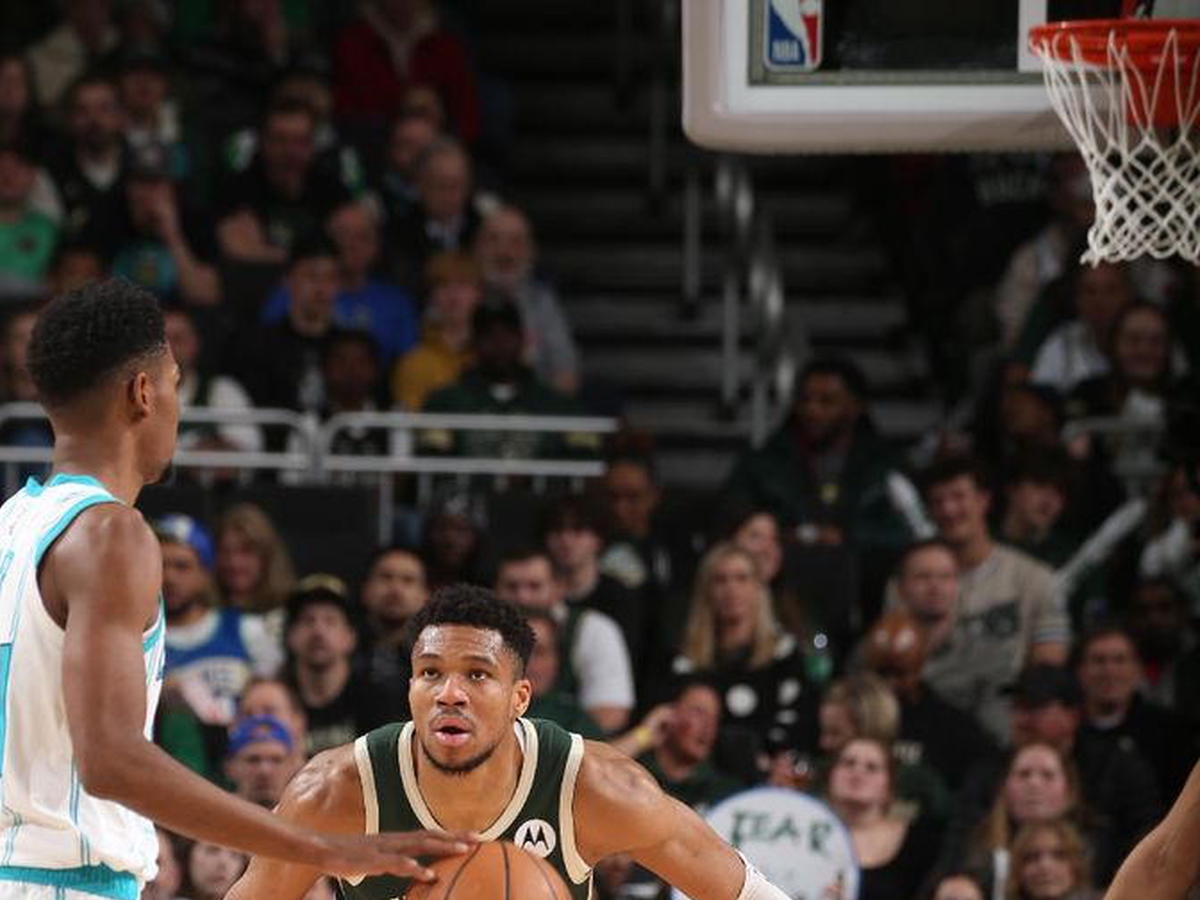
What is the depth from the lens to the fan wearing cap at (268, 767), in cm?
1740.9
